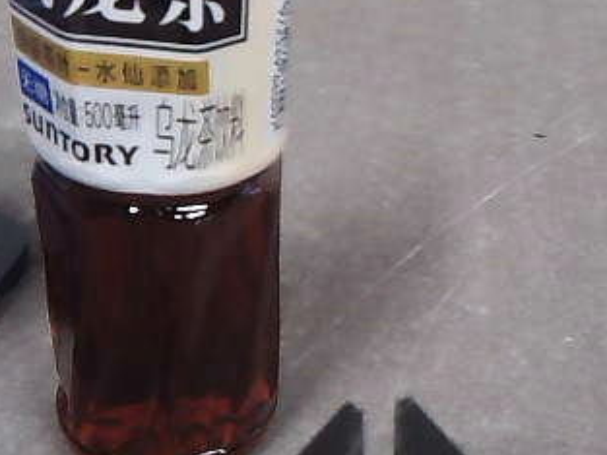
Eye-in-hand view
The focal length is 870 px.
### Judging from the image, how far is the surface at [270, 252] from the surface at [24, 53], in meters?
0.075

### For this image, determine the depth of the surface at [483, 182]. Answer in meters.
0.391

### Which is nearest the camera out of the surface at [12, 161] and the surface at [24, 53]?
surface at [24, 53]

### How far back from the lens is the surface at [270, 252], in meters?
0.225

